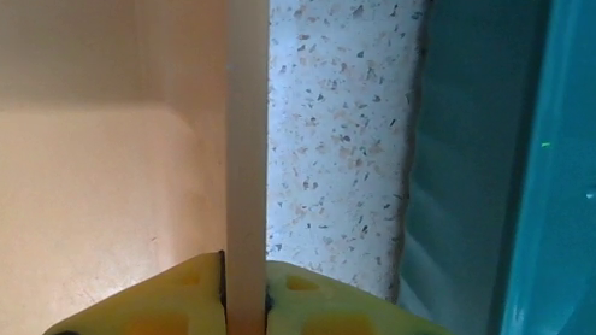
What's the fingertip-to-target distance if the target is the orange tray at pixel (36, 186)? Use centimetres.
6.8 centimetres
